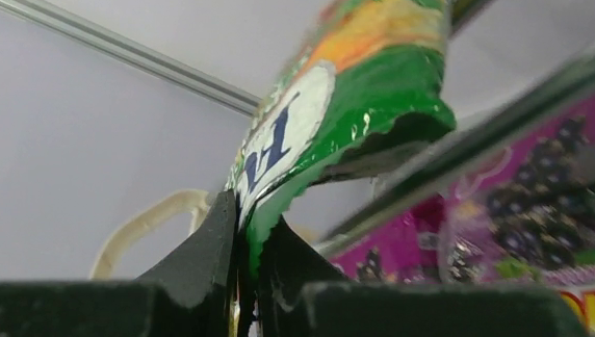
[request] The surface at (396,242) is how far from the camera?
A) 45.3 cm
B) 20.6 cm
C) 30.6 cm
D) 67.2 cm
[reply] C
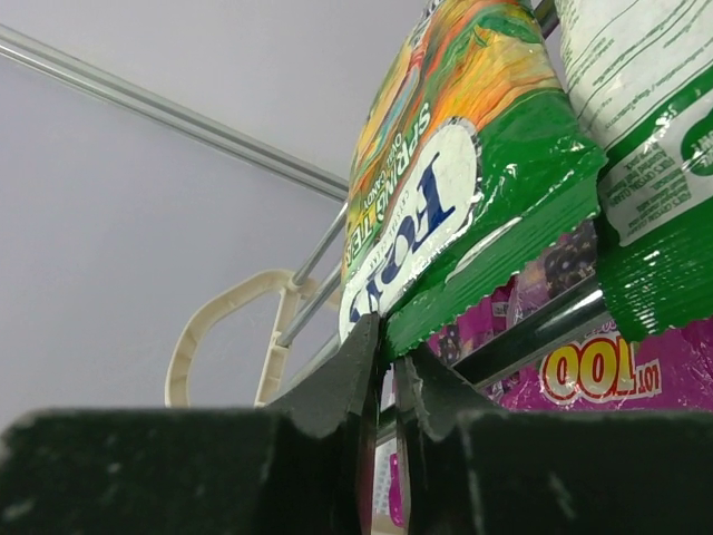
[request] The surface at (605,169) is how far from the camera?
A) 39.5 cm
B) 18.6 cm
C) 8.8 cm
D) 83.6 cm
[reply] C
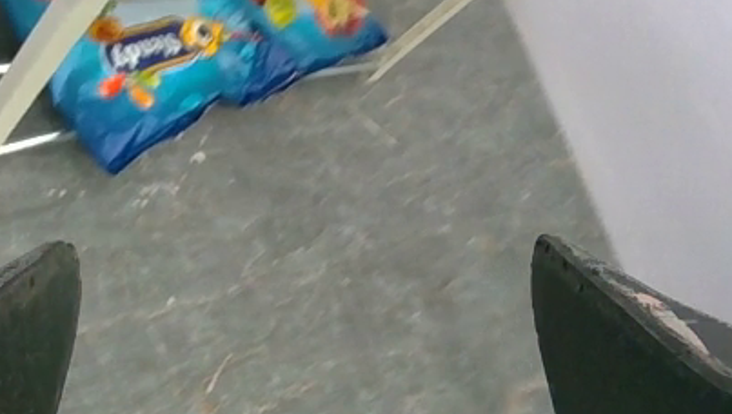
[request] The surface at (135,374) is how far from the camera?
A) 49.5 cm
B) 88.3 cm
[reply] A
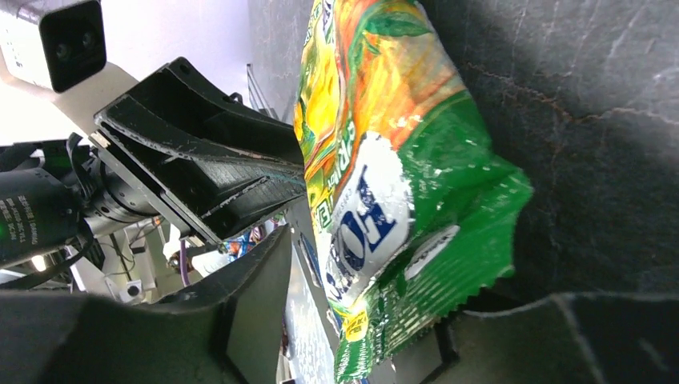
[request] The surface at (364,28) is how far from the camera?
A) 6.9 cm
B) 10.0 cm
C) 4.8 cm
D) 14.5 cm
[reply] B
